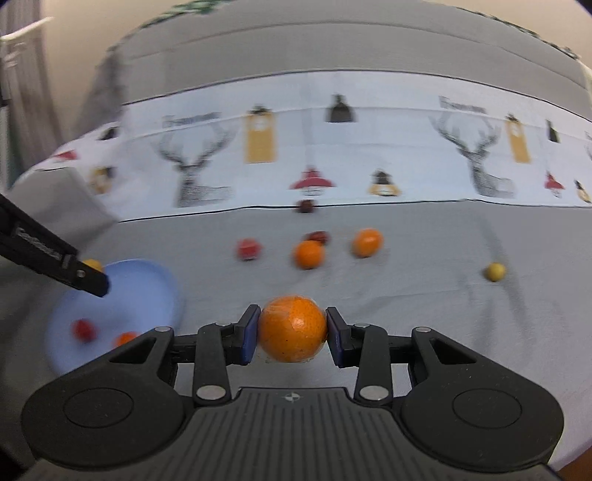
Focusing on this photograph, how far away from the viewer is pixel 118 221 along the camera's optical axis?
0.482m

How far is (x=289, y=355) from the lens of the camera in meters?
0.116

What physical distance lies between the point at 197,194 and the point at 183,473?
54.3 centimetres

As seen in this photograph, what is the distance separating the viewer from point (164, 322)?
0.926 ft

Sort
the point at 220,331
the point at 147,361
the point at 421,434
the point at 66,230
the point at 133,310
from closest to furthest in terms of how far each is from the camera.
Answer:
the point at 421,434 → the point at 147,361 → the point at 220,331 → the point at 133,310 → the point at 66,230

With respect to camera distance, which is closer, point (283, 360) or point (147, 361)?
point (147, 361)

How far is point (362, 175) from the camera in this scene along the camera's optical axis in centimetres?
51.0

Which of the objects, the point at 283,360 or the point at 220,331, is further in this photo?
the point at 283,360

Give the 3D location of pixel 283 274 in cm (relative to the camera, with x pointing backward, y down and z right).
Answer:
(-34.7, 3.3, -1.4)

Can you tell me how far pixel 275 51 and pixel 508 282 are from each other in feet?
1.970

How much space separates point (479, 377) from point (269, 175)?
513 millimetres

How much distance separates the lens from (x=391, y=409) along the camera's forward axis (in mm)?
52

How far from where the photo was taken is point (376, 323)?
0.271m

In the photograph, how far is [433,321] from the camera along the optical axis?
10.36 inches

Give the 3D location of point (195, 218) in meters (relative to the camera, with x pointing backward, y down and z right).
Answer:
(-0.474, -0.053, -0.176)

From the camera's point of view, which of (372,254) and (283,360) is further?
(372,254)

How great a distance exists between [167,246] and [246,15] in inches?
20.84

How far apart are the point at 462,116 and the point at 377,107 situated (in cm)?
20.3

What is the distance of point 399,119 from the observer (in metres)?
0.497

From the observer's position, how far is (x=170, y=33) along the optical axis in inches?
18.22

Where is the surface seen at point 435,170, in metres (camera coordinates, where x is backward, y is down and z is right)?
(-0.495, -0.158, 0.287)

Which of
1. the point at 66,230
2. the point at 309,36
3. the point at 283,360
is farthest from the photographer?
the point at 309,36

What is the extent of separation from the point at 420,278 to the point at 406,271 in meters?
0.021
